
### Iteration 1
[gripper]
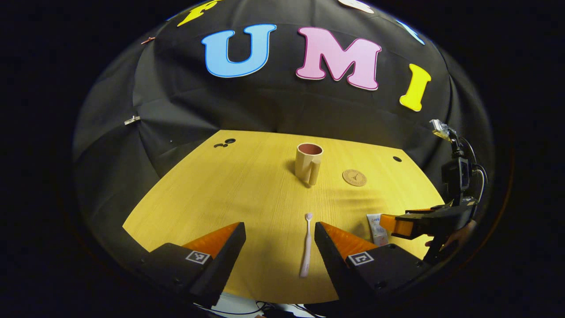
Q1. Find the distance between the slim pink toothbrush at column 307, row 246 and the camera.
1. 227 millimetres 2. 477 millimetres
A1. 1

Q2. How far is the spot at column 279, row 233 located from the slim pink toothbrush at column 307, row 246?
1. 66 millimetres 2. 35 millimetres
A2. 1

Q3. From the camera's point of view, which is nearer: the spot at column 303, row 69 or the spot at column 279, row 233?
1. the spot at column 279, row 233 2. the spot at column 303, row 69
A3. 1


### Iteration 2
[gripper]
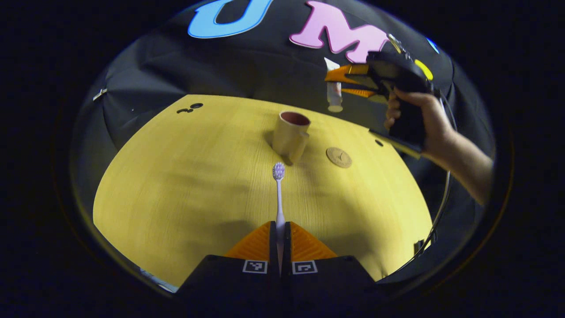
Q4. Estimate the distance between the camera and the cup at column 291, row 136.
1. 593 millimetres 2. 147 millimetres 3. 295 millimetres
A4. 3

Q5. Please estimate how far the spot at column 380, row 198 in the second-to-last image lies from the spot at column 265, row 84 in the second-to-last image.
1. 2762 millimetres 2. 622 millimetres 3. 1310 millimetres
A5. 2

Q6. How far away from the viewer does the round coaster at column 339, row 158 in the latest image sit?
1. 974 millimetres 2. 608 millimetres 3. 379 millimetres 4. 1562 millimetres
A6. 3

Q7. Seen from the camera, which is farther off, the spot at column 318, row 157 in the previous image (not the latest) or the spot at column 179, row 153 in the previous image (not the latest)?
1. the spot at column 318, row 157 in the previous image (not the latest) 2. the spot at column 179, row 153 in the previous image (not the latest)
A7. 2

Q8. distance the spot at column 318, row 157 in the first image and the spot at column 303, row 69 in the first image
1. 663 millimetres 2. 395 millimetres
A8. 2

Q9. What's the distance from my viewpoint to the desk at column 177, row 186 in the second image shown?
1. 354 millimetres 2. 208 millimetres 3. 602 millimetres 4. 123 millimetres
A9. 2

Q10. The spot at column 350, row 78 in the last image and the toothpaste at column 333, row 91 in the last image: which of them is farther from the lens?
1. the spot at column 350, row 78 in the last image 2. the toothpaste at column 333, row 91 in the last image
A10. 2

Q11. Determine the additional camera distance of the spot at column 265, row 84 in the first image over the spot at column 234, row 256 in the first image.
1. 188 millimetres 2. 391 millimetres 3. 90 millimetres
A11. 2

